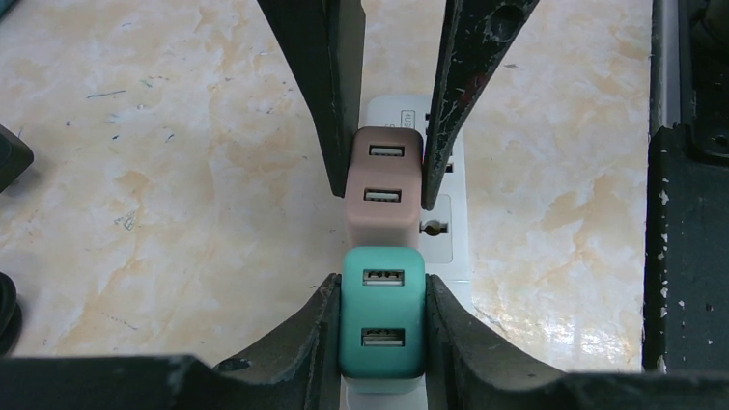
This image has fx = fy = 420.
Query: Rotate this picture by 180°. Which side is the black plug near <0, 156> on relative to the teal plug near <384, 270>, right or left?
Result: right
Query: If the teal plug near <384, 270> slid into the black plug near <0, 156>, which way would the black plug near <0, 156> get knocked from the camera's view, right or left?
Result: left
